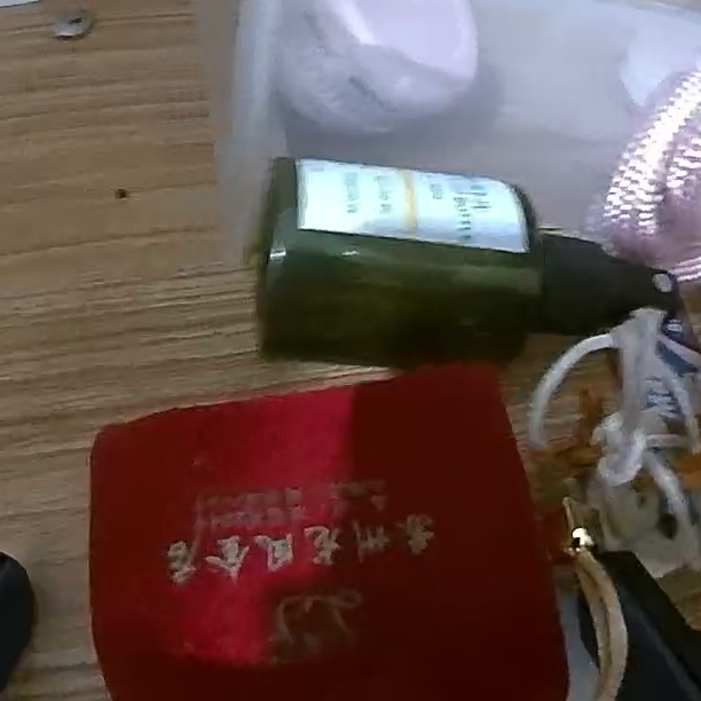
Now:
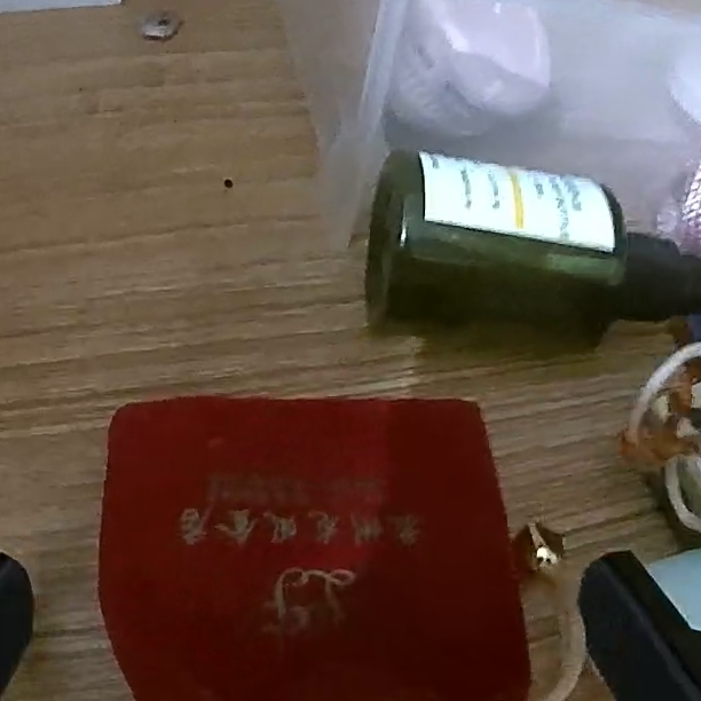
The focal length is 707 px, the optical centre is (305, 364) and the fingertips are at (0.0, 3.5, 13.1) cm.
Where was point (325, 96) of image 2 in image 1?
[223, 97]
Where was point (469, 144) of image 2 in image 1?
[377, 144]
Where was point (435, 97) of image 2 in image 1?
[340, 93]
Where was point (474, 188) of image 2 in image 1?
[360, 193]
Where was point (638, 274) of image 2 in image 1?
[556, 281]
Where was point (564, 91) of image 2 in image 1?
[496, 84]
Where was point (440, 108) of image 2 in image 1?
[347, 104]
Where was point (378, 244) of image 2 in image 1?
[265, 258]
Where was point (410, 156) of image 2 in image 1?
[289, 162]
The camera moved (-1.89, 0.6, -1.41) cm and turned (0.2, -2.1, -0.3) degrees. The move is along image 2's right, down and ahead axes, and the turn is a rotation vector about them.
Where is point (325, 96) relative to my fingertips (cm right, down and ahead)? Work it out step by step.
Match in image 1: (223, 97)
Lens distortion: too large to triangulate
Estimated depth ~ 17.4 cm
Right of the camera ~ 0.5 cm
Down from the camera ~ -7.0 cm
From the fingertips = (right, down, depth) - fingertips = (0.5, -7.0, 17.4) - (0.0, 3.5, 13.1) = (0.5, -10.5, 4.3) cm
Between the fingers? no
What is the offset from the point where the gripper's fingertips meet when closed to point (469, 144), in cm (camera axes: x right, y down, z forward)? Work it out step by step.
Match in image 1: (377, 144)
Lens distortion: too large to triangulate
Estimated depth ~ 15.8 cm
Right of the camera ~ 3.9 cm
Down from the camera ~ -5.2 cm
From the fingertips = (right, down, depth) - fingertips = (3.9, -5.2, 15.8) - (0.0, 3.5, 13.1) = (3.9, -8.7, 2.7) cm
Between the fingers? no
